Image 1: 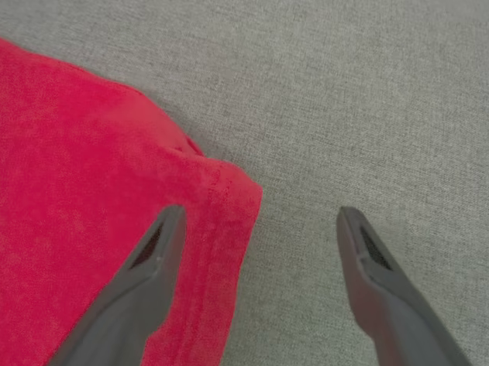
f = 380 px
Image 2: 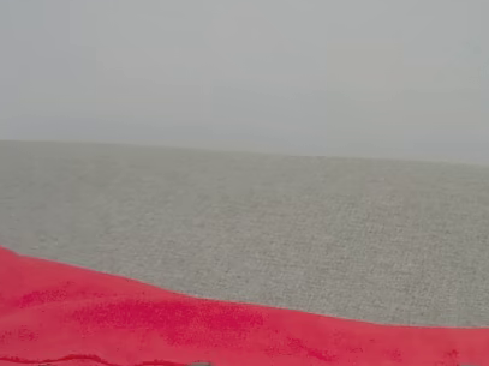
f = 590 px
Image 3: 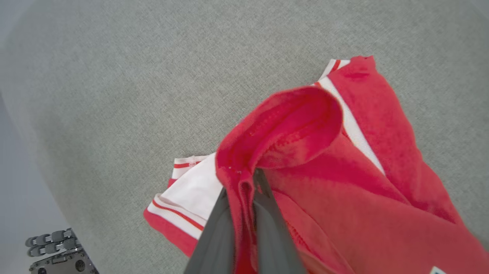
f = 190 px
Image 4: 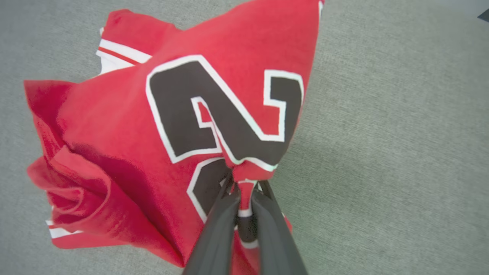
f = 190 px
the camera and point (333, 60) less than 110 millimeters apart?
nope
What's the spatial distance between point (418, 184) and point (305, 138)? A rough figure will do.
99 millimeters
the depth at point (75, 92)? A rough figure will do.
156 millimeters
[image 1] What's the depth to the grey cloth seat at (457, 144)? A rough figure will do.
200 millimeters
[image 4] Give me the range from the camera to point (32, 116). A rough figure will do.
172 millimeters
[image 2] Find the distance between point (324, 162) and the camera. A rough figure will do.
432 millimeters
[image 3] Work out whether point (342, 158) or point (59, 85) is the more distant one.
point (59, 85)
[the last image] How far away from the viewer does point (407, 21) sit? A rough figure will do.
182 millimeters
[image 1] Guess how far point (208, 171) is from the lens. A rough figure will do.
145 millimeters
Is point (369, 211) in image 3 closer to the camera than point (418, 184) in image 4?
yep
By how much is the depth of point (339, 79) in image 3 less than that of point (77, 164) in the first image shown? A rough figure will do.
26 millimeters
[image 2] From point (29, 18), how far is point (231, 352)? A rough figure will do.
576 millimeters
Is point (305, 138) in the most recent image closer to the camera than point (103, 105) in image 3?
yep
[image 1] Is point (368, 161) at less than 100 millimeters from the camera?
nope
